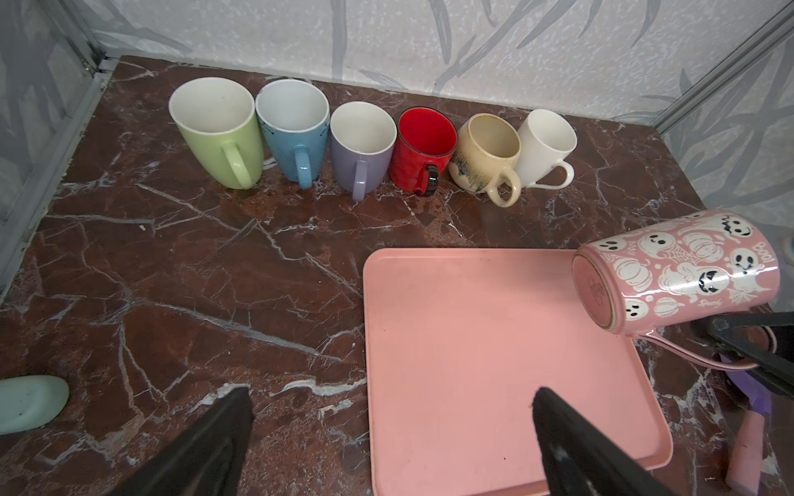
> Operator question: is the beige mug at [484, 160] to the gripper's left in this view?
no
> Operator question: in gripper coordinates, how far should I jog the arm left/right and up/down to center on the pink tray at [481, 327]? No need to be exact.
You'd move 4 in to the right and 7 in down.
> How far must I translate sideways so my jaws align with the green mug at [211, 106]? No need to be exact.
It comes to 9 in to the left.
